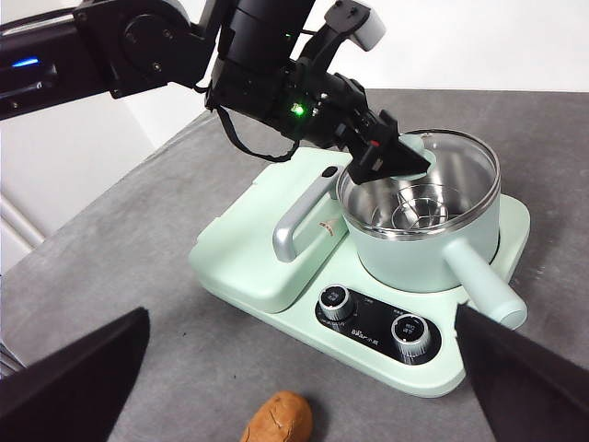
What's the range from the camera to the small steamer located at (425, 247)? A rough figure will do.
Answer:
I'd say 0.37 metres.
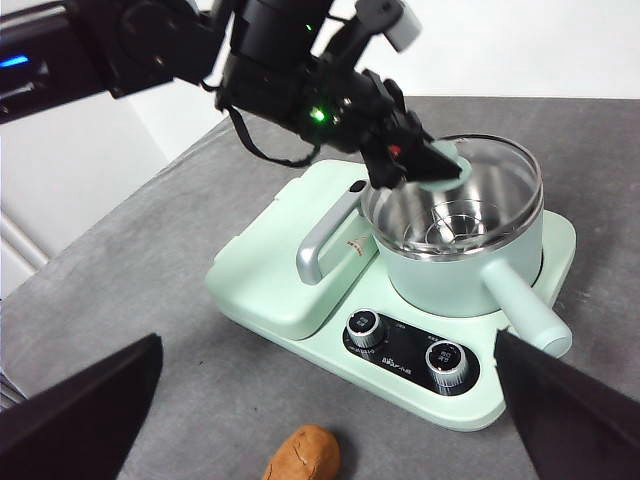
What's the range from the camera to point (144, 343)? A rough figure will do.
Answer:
I'd say 0.11 metres.
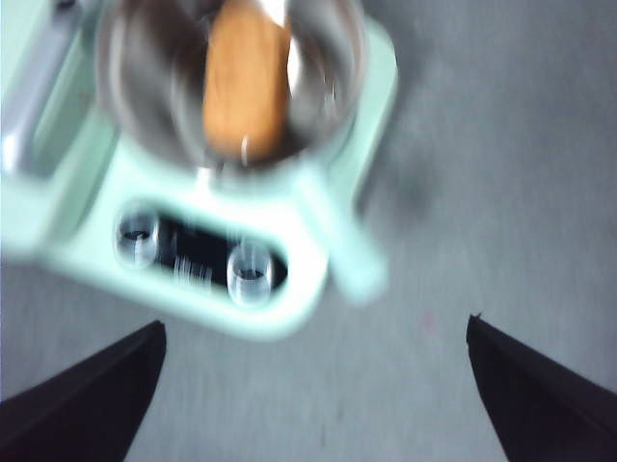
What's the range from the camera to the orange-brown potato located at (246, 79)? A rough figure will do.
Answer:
I'd say 0.25 metres.
